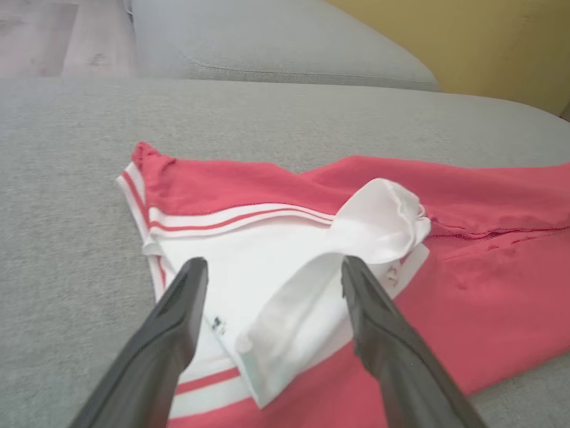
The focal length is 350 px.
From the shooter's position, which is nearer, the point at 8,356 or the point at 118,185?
the point at 8,356

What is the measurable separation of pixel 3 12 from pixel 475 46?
2019 mm

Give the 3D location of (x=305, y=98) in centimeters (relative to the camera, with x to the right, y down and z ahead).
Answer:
(2.1, -12.2, 37.5)

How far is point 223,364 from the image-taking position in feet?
0.433

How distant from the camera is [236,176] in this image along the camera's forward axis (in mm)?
212

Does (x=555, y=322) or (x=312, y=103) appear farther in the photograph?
(x=312, y=103)

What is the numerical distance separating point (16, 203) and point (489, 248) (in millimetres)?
286

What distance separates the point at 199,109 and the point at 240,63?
0.970 ft

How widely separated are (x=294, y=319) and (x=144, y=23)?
94.7 centimetres

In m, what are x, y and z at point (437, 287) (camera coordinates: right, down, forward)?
(0.083, 0.040, 0.188)

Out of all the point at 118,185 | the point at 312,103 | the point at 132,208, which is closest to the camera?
the point at 132,208

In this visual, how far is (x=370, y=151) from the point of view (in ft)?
0.994

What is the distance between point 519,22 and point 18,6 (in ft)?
7.019

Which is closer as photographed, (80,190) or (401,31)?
(80,190)

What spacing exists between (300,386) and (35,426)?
100 millimetres

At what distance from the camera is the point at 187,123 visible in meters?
0.286

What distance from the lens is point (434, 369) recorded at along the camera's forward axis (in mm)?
68

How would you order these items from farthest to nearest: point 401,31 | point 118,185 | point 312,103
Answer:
1. point 401,31
2. point 312,103
3. point 118,185

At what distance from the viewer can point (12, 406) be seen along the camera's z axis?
0.118 m

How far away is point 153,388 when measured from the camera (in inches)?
2.50

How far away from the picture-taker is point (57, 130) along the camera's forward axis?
0.813ft

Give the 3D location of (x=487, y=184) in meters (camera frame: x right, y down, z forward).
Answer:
(0.142, -0.020, 0.247)

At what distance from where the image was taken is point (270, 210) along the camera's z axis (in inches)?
7.81
